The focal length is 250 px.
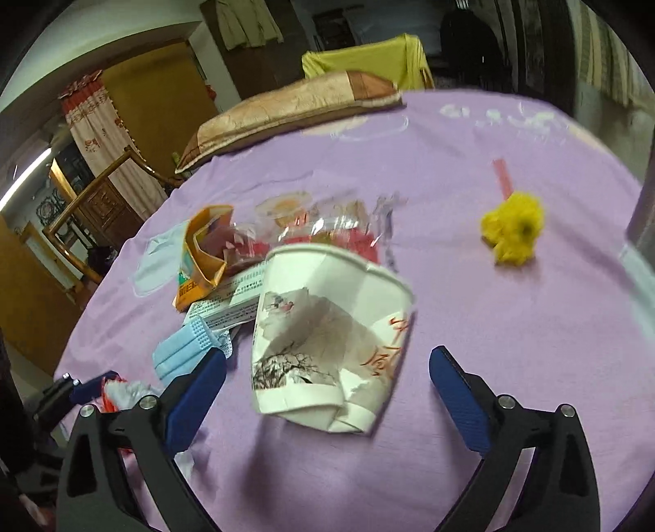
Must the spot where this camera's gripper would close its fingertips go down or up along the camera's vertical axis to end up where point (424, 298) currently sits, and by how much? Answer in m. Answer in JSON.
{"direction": "up", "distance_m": 0.024}

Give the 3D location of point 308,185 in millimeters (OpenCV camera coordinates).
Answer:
(-26, -119, 304)

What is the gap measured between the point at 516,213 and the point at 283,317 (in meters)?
0.159

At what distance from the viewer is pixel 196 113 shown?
5.722 feet

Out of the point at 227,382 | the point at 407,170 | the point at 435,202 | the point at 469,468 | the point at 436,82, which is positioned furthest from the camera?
the point at 436,82

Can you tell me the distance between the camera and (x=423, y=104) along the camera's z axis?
0.445m

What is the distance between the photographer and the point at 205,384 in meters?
0.088

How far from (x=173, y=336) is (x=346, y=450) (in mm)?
137

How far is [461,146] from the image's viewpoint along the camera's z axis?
0.278m

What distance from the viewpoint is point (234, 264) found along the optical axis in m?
0.173

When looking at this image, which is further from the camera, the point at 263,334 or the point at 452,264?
the point at 452,264

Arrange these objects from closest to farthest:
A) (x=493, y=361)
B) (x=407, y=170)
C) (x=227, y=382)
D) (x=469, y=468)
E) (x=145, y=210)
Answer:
(x=469, y=468) → (x=493, y=361) → (x=227, y=382) → (x=407, y=170) → (x=145, y=210)

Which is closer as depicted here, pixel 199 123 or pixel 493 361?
pixel 493 361

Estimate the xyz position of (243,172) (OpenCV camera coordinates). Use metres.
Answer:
(-0.158, -0.199, 0.419)

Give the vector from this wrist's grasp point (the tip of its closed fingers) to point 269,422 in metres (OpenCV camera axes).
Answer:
(-0.037, 0.051, 0.004)

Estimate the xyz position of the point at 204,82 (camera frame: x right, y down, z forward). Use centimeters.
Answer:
(-123.5, -195.9, 170.2)

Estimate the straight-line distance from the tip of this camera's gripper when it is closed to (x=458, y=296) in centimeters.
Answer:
9.3

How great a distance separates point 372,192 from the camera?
10.01 inches

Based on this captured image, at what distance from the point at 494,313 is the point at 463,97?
1.988 ft

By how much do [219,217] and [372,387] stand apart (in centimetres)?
14.6

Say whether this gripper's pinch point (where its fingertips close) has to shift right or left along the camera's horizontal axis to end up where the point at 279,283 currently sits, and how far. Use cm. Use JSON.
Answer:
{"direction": "left", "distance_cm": 2.4}

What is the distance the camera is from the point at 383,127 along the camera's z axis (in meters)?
0.391

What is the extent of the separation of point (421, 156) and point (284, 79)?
7.831ft

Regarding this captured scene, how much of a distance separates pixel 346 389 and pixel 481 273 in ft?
0.415

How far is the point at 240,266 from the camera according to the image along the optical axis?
177mm

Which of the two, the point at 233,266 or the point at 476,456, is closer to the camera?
the point at 476,456

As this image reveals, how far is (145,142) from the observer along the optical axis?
1.347 metres
